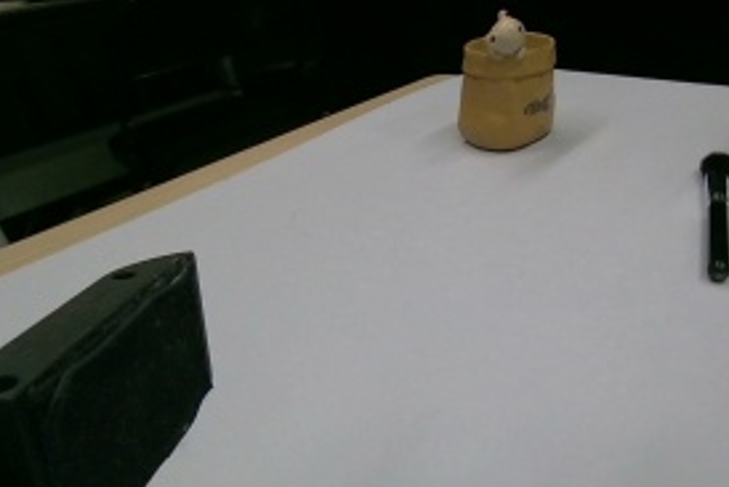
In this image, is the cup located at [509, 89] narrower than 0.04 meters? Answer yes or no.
No.
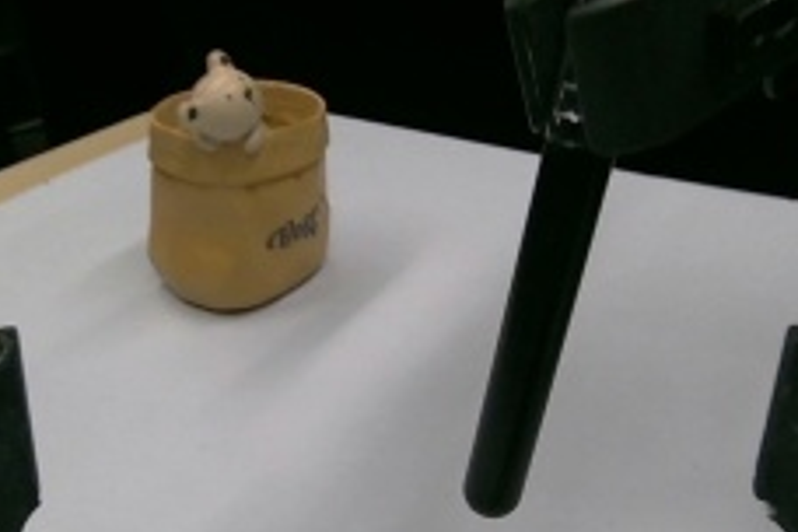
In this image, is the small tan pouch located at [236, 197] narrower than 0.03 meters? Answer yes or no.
No.
